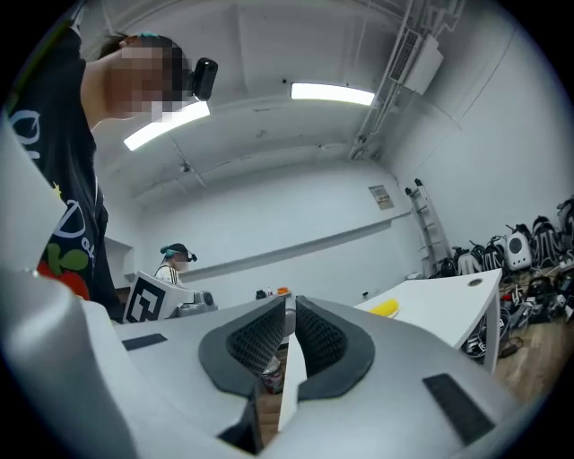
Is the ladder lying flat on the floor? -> No, the ladder is standing up against the wall.
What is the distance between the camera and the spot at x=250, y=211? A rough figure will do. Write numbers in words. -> seven feet
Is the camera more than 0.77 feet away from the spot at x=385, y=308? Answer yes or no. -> yes
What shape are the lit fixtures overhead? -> Long, narrow rectangles
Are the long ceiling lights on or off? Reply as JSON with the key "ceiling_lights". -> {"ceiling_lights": "on"}
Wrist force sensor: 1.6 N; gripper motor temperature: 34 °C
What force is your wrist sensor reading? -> 1.6 N
